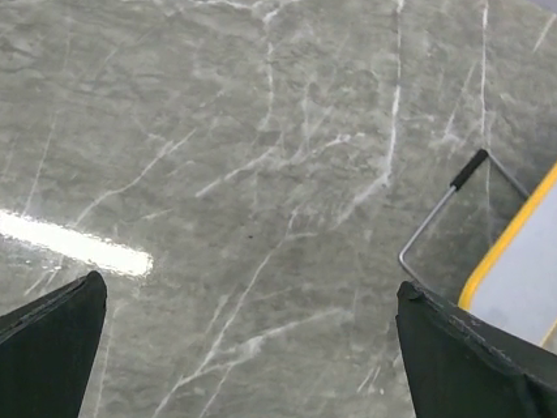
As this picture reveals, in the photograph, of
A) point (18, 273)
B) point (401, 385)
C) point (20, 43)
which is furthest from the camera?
point (401, 385)

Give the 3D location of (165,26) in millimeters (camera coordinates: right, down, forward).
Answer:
(-98, -157, 444)

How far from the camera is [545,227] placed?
353 millimetres

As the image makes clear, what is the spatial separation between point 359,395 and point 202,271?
16.9cm

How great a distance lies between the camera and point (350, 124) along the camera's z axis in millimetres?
478

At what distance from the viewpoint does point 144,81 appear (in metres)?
0.43

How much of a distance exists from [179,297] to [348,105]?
0.768 ft

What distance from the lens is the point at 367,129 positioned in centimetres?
48.2

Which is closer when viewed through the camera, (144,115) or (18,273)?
(18,273)

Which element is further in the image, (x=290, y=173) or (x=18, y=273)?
(x=290, y=173)

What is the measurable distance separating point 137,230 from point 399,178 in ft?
0.80

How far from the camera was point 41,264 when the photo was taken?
37.7cm

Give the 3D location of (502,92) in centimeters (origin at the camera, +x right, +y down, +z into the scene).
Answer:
(23.4, -12.1, 53.9)

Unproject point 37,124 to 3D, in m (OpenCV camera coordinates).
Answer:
(-0.189, -0.066, 0.397)

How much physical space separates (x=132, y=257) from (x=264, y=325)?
119mm

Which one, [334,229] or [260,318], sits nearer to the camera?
[260,318]

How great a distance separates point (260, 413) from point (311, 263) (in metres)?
0.13

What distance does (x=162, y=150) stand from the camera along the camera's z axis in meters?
0.42

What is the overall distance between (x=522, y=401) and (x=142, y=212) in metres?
0.36

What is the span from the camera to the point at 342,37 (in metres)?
0.49

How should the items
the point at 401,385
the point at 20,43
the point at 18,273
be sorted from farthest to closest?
the point at 401,385 → the point at 20,43 → the point at 18,273

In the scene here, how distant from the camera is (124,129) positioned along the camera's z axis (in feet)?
1.37

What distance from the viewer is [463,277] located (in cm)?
48.1
